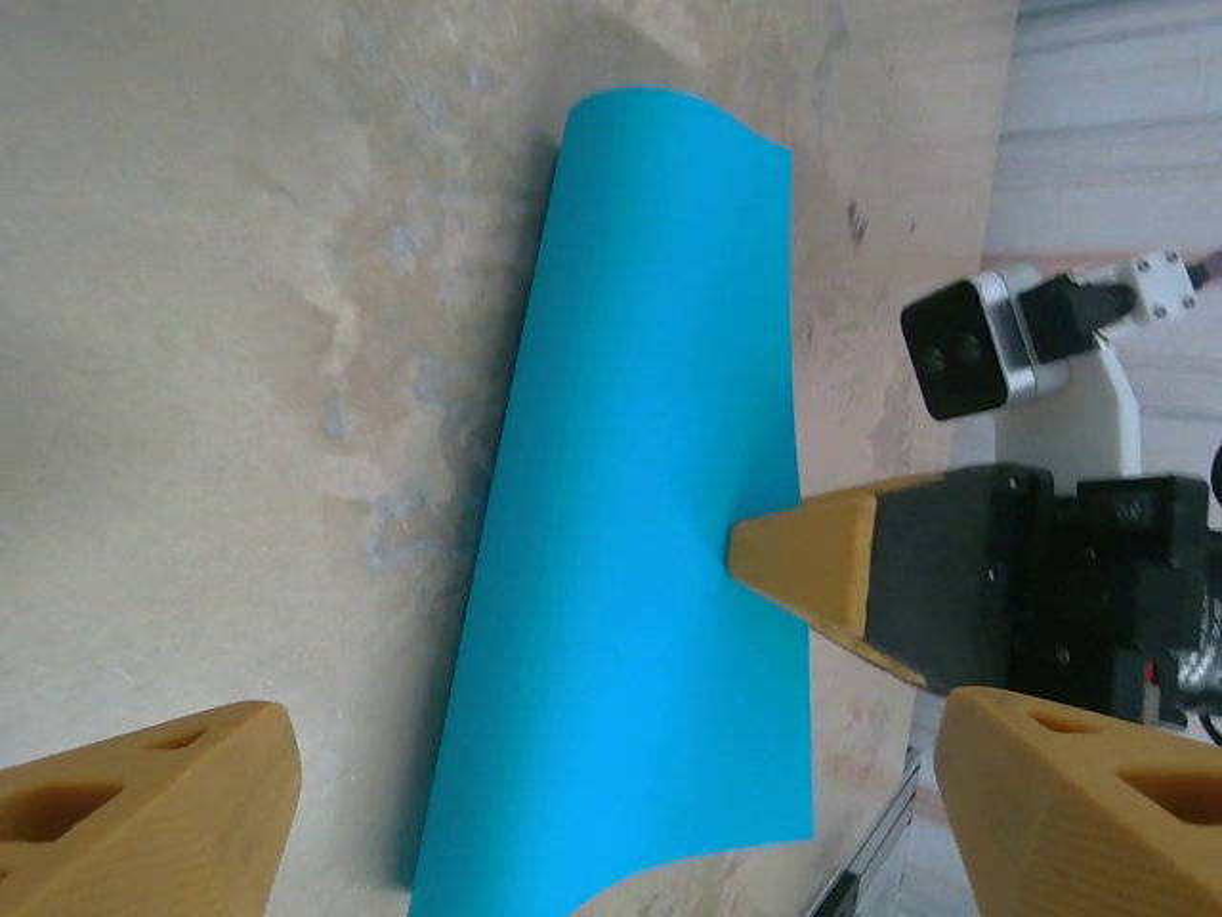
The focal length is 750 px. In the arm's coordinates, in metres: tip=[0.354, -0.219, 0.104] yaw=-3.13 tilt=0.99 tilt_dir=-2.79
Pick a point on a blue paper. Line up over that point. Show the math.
Blue paper: pixel (625, 736)
Where the gripper would land: (244, 586)
Gap right in the image ≈ 0.071 m
Gap up in the image ≈ -0.051 m
Image right, in the arm's axes = (cos(yaw), sin(yaw)) = (cos(-3.13), sin(-3.13)) = (-1.000, -0.012)
Image up, in the arm's axes = (-sin(yaw), cos(yaw)) = (0.012, -1.000)
Move = gap right × image right + gap up × image up = 0.071 × (-1.000, -0.012) + (-0.051) × (0.012, -1.000) = (-0.072, 0.050) m
Goal = tip + move = (0.354, -0.219) + (-0.072, 0.050) = (0.282, -0.169) m
Length of the move = √((-0.072)² + 0.050²) = 0.088 m
Lined up already (within 0.02 m)? 0.088 ≥ 0.02, so no
